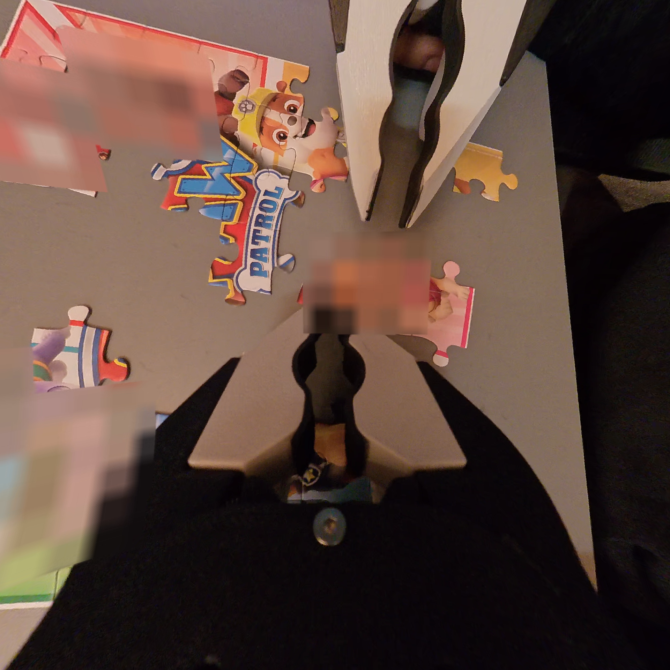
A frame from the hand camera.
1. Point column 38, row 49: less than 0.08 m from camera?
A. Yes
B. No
B. No
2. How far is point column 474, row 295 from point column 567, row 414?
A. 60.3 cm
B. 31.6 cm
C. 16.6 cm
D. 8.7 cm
D. 8.7 cm
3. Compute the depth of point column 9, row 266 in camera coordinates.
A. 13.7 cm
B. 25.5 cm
A. 13.7 cm
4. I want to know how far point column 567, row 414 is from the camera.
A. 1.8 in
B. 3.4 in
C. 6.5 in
C. 6.5 in
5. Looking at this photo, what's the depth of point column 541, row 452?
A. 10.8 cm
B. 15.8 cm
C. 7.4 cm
B. 15.8 cm
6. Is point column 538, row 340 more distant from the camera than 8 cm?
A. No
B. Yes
B. Yes
